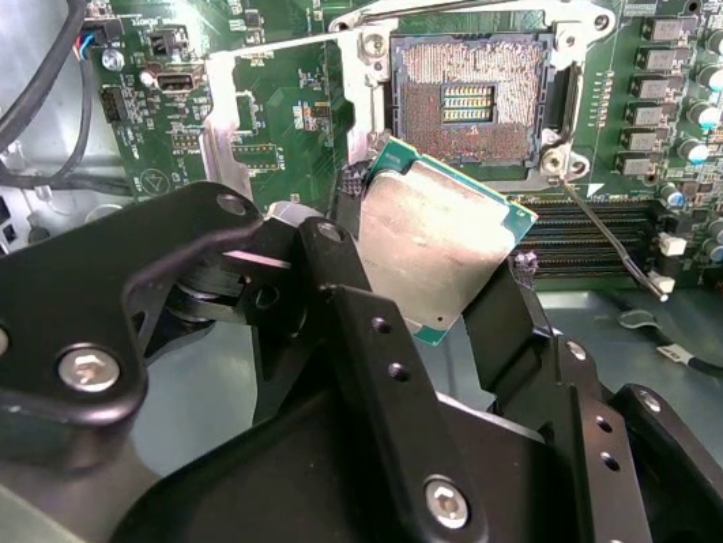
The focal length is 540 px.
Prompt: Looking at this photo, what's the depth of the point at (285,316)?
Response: About 11.6 cm from the camera.

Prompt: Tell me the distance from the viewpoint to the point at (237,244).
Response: Approximately 10.5 cm.

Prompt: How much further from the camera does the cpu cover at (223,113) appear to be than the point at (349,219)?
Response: It's 3.0 cm deeper.

